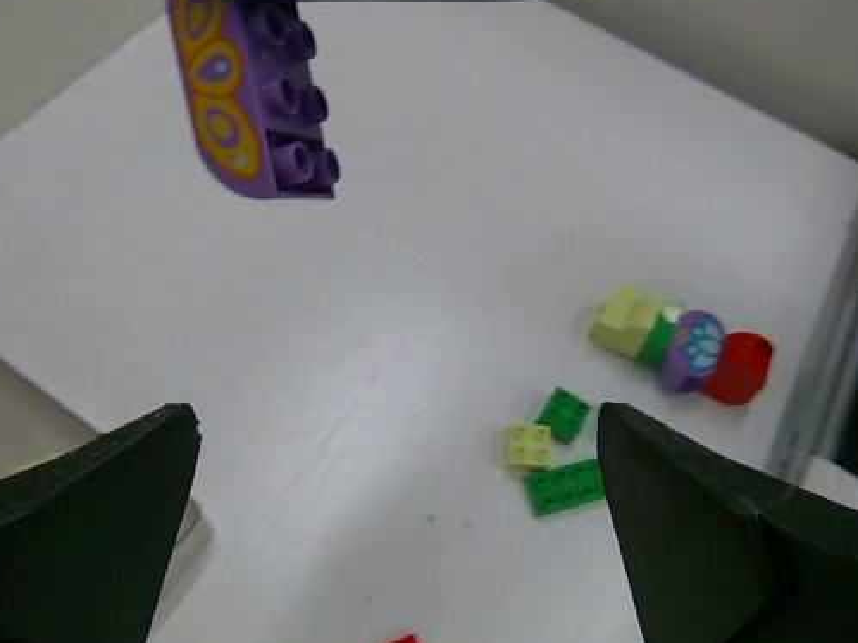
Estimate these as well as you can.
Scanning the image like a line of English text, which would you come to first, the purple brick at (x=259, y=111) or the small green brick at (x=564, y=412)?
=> the purple brick
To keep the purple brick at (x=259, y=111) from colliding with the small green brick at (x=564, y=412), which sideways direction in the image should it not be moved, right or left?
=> right
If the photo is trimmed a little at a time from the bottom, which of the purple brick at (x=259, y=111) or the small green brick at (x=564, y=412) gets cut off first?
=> the small green brick
